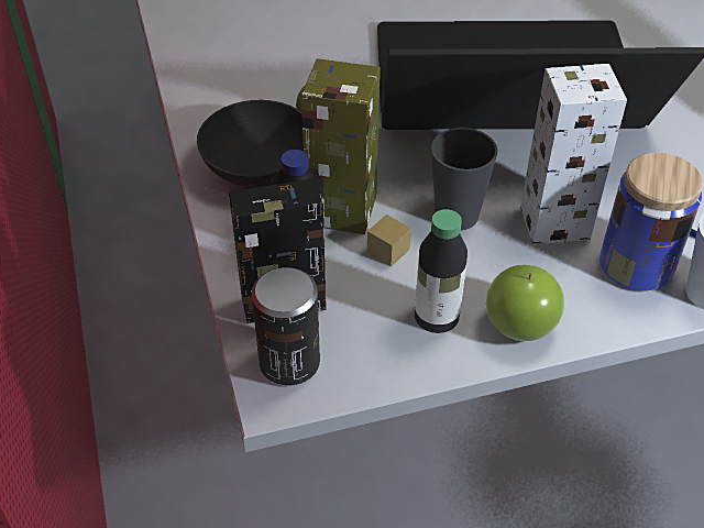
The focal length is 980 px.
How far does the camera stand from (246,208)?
0.984m

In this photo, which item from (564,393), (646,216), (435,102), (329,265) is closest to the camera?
(646,216)

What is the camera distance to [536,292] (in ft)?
3.391

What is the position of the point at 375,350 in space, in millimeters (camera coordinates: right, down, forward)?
(26, 95, 1075)

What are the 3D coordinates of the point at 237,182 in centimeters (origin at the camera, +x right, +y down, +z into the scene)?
(-14.2, -10.1, 120.9)

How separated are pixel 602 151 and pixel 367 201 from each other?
0.277m

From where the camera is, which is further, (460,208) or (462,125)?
(462,125)

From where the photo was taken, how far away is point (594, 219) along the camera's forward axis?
116.4 cm

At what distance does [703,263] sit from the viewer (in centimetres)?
106.9

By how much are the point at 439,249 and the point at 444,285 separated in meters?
0.047

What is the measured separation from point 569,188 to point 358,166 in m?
0.242

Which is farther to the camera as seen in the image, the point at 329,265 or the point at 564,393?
the point at 564,393

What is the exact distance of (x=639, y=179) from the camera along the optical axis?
1.052 m

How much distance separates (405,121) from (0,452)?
0.653 m

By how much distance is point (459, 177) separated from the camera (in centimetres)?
112.4

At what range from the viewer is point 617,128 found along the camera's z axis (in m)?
1.062

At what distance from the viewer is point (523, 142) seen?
1313 mm
